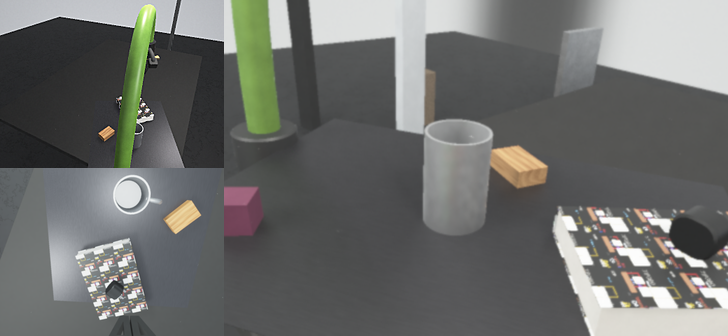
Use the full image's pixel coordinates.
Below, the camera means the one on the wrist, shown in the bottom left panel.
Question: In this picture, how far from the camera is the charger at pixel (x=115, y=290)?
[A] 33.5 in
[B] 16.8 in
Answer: [B]

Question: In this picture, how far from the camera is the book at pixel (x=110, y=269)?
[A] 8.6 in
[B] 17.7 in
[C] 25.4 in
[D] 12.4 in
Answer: [B]

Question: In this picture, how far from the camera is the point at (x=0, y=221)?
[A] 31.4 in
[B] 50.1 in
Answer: [B]

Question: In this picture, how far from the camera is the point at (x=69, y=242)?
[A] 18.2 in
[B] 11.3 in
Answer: [A]

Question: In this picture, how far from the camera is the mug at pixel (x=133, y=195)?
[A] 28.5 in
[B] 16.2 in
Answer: [B]

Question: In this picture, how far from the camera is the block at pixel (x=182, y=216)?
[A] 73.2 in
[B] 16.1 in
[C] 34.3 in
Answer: [B]

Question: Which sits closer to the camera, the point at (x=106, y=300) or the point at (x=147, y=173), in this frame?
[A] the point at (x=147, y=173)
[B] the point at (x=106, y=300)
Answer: [A]

